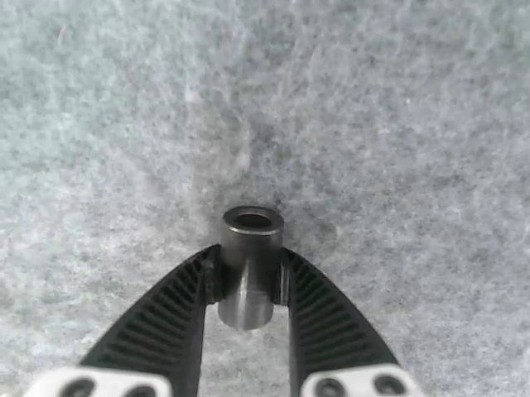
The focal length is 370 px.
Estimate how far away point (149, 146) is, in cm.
11.6
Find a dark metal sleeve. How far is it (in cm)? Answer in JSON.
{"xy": [252, 229], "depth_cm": 10.5}
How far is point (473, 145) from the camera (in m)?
0.111
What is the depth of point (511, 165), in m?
0.114
